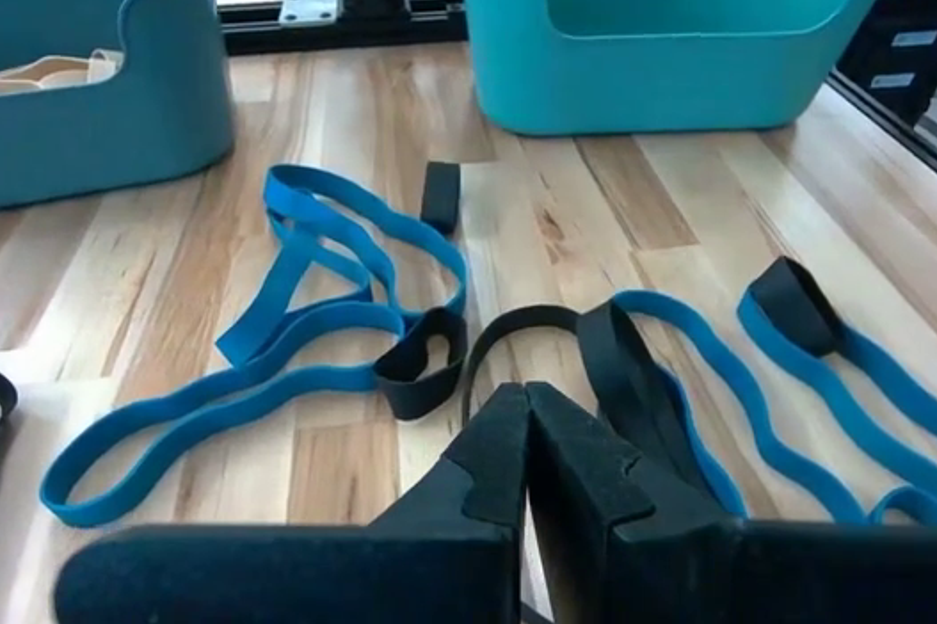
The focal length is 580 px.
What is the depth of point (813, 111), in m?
0.43
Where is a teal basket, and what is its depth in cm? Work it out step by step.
Position in the image: (624, 57)
Edge pixels: (473, 60), (836, 60)
Apparent size = 836 - 473 = 363 px
Physical size: about 23.7 cm
Distance from the camera = focal length * physical size / apparent size = 580 * 23.7 / 363 = 37.9 cm
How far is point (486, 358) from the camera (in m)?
0.27
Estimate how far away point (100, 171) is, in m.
0.35
